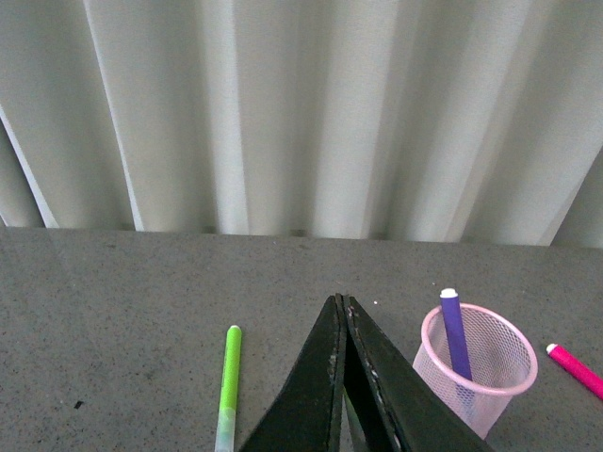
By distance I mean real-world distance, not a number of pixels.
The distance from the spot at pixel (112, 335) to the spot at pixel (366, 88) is 0.410 meters.
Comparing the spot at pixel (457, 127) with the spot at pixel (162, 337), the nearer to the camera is the spot at pixel (162, 337).
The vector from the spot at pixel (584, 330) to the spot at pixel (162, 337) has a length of 0.504 meters.
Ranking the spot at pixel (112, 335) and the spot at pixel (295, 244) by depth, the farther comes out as the spot at pixel (295, 244).
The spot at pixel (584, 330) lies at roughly 0.459 meters from the camera.
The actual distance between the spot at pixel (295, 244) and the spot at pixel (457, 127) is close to 0.278 meters.
